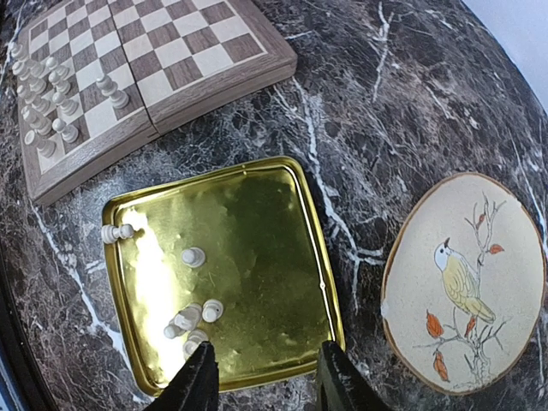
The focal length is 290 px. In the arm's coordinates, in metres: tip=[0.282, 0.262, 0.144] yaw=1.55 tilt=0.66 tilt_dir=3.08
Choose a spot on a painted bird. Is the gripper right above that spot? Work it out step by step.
Painted bird: at (461, 280)
Going straight down, the gripper lands at: (263, 307)
Gap right in the image ≈ 0.177 m
Gap up in the image ≈ 0.012 m
Image right, in the arm's axes = (cos(yaw), sin(yaw)) = (cos(1.55), sin(1.55)) = (0.021, 1.000)
Image up, in the arm's axes = (-sin(yaw), cos(yaw)) = (-1.000, 0.021)
Move = gap right * image right + gap up * image up = 0.177 * (0.021, 1.000) + 0.012 * (-1.000, 0.021) = (-0.008, 0.177) m
New position = tip + move = (0.282, 0.262) + (-0.008, 0.177) = (0.274, 0.439) m
Distance to move = sqrt((-0.008)^2 + 0.177^2) = 0.177 m
Lined up (within 0.02 m)? 0.177 >= 0.02, so no
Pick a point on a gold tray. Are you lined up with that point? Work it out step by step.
Gold tray: at (248, 213)
Going straight down, the gripper lands at: (263, 307)
Gap right in the image ≈ -0.012 m
Gap up in the image ≈ 0.076 m
Image right, in the arm's axes = (cos(yaw), sin(yaw)) = (cos(1.55), sin(1.55)) = (0.021, 1.000)
Image up, in the arm's axes = (-sin(yaw), cos(yaw)) = (-1.000, 0.021)
Move = gap right * image right + gap up * image up = -0.012 * (0.021, 1.000) + 0.076 * (-1.000, 0.021) = (-0.076, -0.010) m
New position = tip + move = (0.282, 0.262) + (-0.076, -0.010) = (0.206, 0.252) m
Distance to move = sqrt((-0.076)^2 + (-0.010)^2) = 0.077 m
Lined up (within 0.02 m)? 0.077 >= 0.02, so no
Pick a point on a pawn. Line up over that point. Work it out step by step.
Pawn: at (67, 130)
Going straight down, the gripper lands at: (263, 307)
Gap right in the image ≈ -0.175 m
Gap up in the image ≈ 0.143 m
Image right, in the arm's axes = (cos(yaw), sin(yaw)) = (cos(1.55), sin(1.55)) = (0.021, 1.000)
Image up, in the arm's axes = (-sin(yaw), cos(yaw)) = (-1.000, 0.021)
Move = gap right * image right + gap up * image up = -0.175 * (0.021, 1.000) + 0.143 * (-1.000, 0.021) = (-0.147, -0.172) m
New position = tip + move = (0.282, 0.262) + (-0.147, -0.172) = (0.135, 0.090) m
Distance to move = sqrt((-0.147)^2 + (-0.172)^2) = 0.226 m
Lined up before moving (within 0.02 m)? 0.226 >= 0.02, so no
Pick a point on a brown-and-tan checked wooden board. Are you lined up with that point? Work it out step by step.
Brown-and-tan checked wooden board: at (183, 57)
Going straight down, the gripper lands at: (263, 307)
Gap right in the image ≈ -0.075 m
Gap up in the image ≈ 0.218 m
Image right, in the arm's axes = (cos(yaw), sin(yaw)) = (cos(1.55), sin(1.55)) = (0.021, 1.000)
Image up, in the arm's axes = (-sin(yaw), cos(yaw)) = (-1.000, 0.021)
Move = gap right * image right + gap up * image up = -0.075 * (0.021, 1.000) + 0.218 * (-1.000, 0.021) = (-0.220, -0.070) m
New position = tip + move = (0.282, 0.262) + (-0.220, -0.070) = (0.062, 0.192) m
Distance to move = sqrt((-0.220)^2 + (-0.070)^2) = 0.231 m
Lined up (within 0.02 m)? 0.231 >= 0.02, so no
